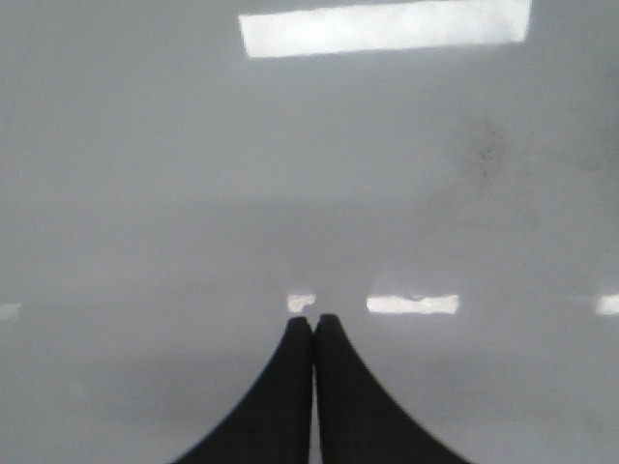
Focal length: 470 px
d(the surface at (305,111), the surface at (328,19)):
4.4 centimetres
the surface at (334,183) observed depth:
21.1 centimetres
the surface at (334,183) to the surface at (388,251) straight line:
3.9 centimetres
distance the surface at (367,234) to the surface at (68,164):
14.1 centimetres
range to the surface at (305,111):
21.5 centimetres
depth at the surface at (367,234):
20.8 centimetres
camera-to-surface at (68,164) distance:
22.0 centimetres
